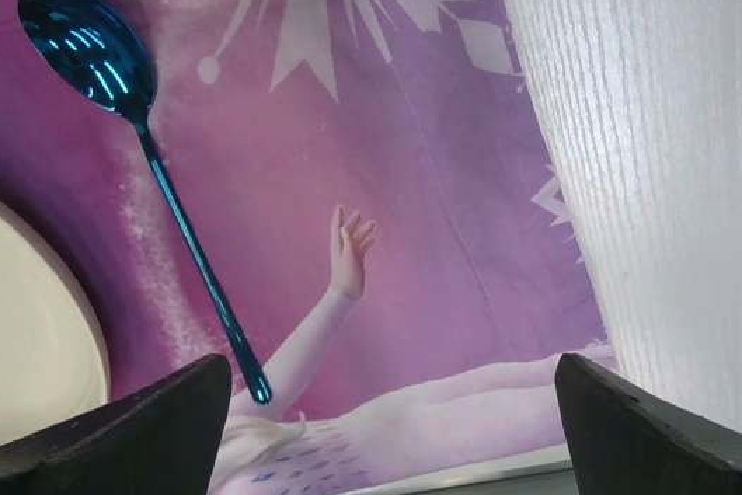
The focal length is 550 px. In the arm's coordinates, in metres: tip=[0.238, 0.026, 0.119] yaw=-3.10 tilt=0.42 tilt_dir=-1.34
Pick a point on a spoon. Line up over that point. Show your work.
Spoon: pixel (73, 27)
Where the gripper would land: (413, 230)
Gap right in the image ≈ -0.122 m
Gap up in the image ≈ 0.079 m
Image right, in the arm's axes = (cos(yaw), sin(yaw)) = (cos(-3.10), sin(-3.10)) = (-0.999, -0.042)
Image up, in the arm's axes = (-sin(yaw), cos(yaw)) = (0.042, -0.999)
Move = gap right * image right + gap up * image up = -0.122 * (-0.999, -0.042) + 0.079 * (0.042, -0.999) = (0.125, -0.074) m
New position = tip + move = (0.238, 0.026) + (0.125, -0.074) = (0.363, -0.048) m
Length of the move = sqrt(0.125^2 + (-0.074)^2) = 0.145 m
Lined up before the move (within 0.02 m)? 0.145 >= 0.02, so no
